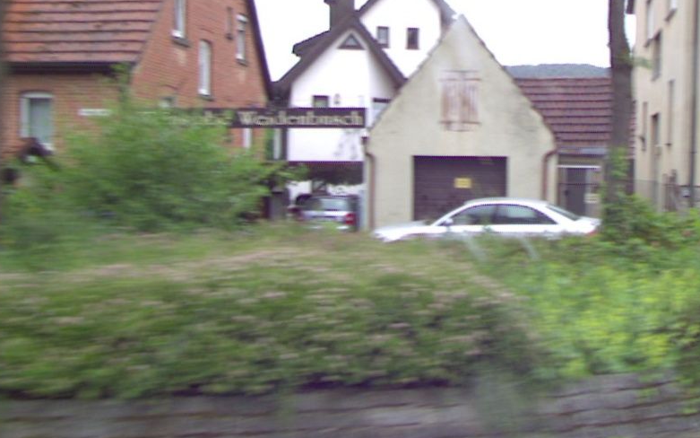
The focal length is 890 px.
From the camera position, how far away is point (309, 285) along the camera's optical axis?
461cm

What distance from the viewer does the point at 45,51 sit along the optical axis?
20.5 metres

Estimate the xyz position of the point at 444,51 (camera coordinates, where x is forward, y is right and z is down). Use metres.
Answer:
(18.58, 2.02, -3.39)

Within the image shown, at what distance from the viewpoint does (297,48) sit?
136ft

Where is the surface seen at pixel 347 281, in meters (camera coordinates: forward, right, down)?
(4.78, 0.00, 0.32)

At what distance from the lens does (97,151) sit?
9.72 m

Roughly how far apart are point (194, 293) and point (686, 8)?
52.9ft

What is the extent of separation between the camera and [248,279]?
4568 mm

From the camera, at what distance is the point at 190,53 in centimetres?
2336

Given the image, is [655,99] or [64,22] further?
[655,99]

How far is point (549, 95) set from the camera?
30.2 meters

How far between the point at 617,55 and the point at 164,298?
5.67m

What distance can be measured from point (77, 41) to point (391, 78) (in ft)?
60.4

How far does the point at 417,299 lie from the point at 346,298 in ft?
1.24

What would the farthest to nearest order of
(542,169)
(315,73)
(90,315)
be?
(315,73) → (542,169) → (90,315)

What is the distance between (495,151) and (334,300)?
14330 millimetres

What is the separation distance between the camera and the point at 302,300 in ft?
14.9

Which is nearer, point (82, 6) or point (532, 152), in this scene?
point (532, 152)

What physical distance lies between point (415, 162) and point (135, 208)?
9959 millimetres

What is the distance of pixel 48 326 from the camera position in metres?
4.38

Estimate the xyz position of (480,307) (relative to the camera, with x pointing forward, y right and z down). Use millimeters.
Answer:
(4836, 726, 465)

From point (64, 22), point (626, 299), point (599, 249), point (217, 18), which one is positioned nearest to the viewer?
point (626, 299)
